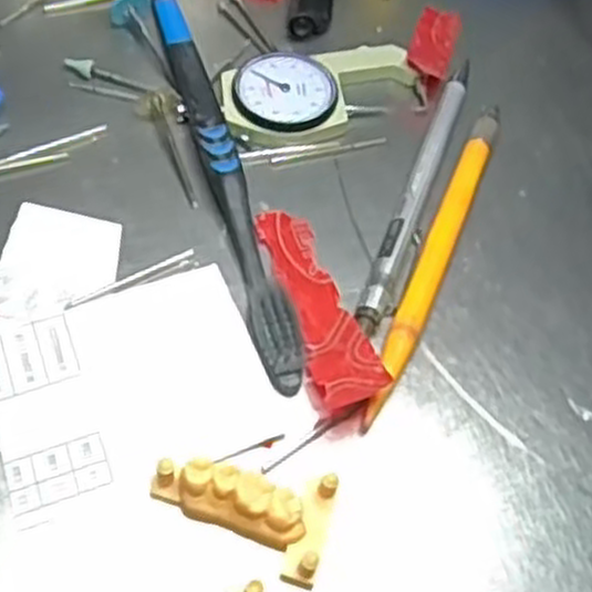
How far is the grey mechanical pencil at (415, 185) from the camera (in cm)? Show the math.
Edges: (466, 59), (368, 335)
Physical span parallel to the image plane ≈ 9.8 cm
Span in pixels = √((466 − 368)² + (335 − 59)²) = 293 px
Focal length ≈ 860 px
Depth = focal length × physical span / span in pixels = 860 × 9.8 / 293 = 28.8 cm
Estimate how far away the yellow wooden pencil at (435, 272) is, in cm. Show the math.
Edges: (491, 111), (368, 430)
Physical span parallel to the image plane ≈ 10.9 cm
Span in pixels = √((491 − 368)² + (430 − 111)²) = 342 px
Depth = focal length × physical span / span in pixels = 860 × 10.9 / 342 = 27.4 cm
